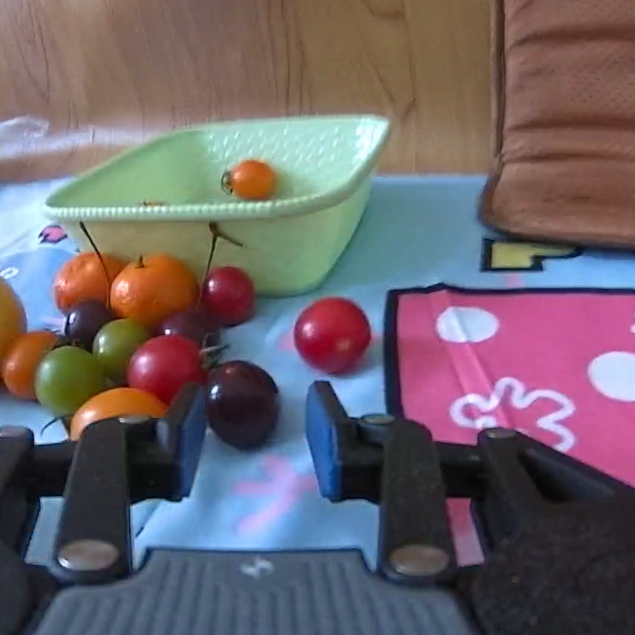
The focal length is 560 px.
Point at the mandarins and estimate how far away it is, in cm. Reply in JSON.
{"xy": [154, 287], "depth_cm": 19.4}
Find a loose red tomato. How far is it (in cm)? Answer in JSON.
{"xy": [331, 335], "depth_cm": 16.6}
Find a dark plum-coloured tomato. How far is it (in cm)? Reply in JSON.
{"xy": [242, 404], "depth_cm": 14.3}
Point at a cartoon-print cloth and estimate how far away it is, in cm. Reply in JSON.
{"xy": [603, 350], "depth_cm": 15.0}
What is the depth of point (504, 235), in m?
0.23
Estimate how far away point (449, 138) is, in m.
0.34
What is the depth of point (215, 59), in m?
0.38
